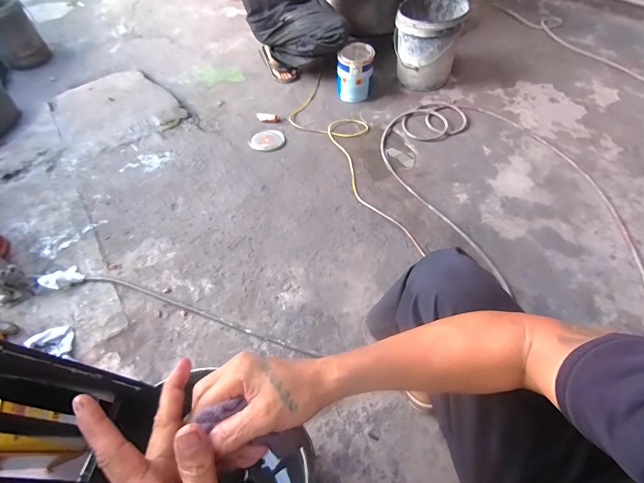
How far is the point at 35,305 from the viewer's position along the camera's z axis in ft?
3.159

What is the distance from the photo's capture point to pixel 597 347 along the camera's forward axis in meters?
0.265

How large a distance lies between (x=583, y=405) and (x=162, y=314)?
38.27 inches

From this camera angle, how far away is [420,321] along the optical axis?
444 millimetres

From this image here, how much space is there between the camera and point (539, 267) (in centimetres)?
101.6

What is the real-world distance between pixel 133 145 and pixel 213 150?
0.357 m

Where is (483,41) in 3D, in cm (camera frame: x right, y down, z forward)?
(84.7, -104.6, 167.6)

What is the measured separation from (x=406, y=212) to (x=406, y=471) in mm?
768

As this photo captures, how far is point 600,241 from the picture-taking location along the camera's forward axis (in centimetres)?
105.2

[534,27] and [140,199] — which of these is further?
[534,27]

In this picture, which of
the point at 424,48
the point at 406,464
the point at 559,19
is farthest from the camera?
the point at 559,19

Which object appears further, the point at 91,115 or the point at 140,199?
the point at 91,115

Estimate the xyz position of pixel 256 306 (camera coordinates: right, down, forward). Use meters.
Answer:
(-0.195, 0.194, 0.956)

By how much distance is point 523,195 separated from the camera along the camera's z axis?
1.171m

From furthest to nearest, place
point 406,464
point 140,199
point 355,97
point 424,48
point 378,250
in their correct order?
point 355,97
point 424,48
point 140,199
point 378,250
point 406,464

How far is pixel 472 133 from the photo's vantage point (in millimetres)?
1358

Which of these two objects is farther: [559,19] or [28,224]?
[559,19]

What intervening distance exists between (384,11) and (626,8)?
1.231 metres

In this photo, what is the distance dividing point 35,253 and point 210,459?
122.6 cm

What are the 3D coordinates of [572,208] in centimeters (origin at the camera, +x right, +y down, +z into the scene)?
(87.5, -11.4, 112.0)

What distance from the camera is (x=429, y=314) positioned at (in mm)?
428

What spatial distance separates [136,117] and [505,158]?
5.346ft

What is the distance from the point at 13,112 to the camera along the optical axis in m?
1.534
